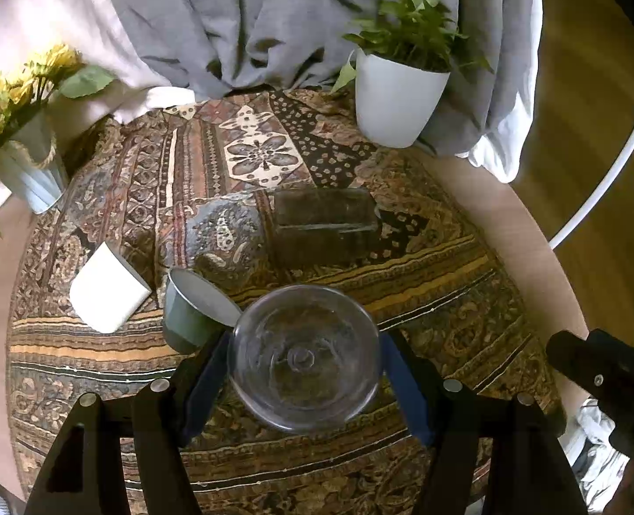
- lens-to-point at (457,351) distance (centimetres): 22.5
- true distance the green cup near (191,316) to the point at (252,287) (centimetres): 8.0
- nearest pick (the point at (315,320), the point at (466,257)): point at (315,320)
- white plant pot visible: Yes.
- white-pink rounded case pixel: No white-pink rounded case in this image.
